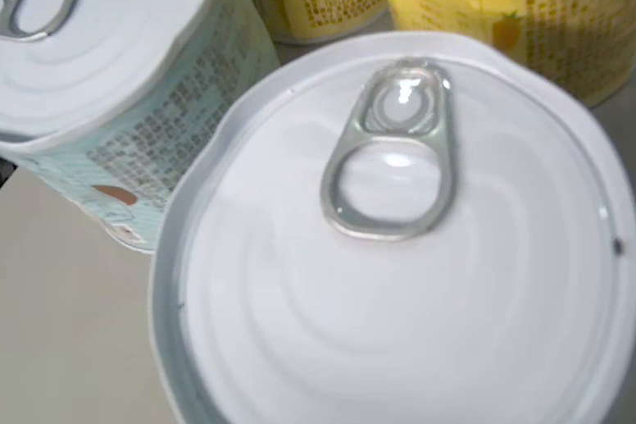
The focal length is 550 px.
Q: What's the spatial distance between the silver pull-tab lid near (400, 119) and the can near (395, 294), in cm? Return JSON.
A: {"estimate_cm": 2.8}
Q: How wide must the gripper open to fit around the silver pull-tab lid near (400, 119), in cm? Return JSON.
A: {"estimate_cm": 2.1}
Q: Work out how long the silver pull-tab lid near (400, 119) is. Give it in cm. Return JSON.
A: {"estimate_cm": 3.0}
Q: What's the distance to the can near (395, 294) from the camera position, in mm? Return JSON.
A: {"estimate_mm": 83}
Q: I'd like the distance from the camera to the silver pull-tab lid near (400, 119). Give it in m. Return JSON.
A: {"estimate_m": 0.093}
